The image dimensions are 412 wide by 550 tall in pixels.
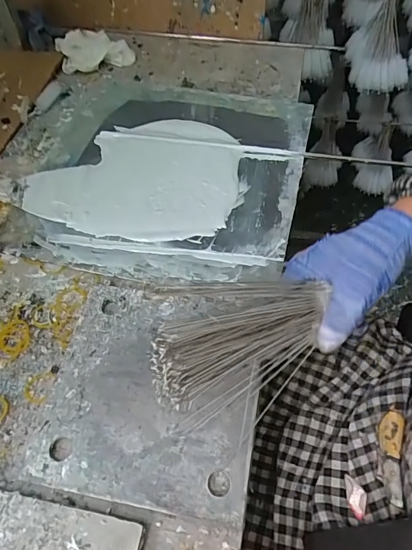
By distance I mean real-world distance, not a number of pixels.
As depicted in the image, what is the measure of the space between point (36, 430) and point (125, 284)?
16.4 cm

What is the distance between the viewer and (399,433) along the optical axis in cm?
36.9

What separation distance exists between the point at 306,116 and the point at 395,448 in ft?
1.43

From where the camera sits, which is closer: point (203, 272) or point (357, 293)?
point (357, 293)

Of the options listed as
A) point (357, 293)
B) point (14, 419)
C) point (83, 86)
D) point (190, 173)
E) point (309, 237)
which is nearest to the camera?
point (357, 293)

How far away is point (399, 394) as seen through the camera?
38.7cm

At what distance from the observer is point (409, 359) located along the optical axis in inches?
16.58

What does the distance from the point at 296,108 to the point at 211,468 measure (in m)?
0.48

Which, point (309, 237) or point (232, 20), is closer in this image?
point (232, 20)

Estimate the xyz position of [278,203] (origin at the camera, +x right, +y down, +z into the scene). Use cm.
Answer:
(8.9, -8.8, 48.6)

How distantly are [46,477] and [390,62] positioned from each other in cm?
92.7

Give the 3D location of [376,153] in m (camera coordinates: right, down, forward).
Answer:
(0.498, -0.353, 1.159)

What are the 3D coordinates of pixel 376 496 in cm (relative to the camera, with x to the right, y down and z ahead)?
(16.2, 21.0, 37.6)

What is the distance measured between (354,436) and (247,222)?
0.26 m

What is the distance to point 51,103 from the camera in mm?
589

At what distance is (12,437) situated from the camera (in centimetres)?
35.5

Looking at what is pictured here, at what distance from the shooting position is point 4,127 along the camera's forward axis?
21.87 inches

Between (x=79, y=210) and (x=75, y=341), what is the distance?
16.6cm

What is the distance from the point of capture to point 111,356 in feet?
1.27

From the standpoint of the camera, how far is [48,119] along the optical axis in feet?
1.88

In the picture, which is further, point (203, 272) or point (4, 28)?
point (4, 28)

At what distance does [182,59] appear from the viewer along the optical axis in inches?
25.70

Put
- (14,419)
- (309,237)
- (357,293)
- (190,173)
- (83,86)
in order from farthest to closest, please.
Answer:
(309,237), (83,86), (190,173), (14,419), (357,293)
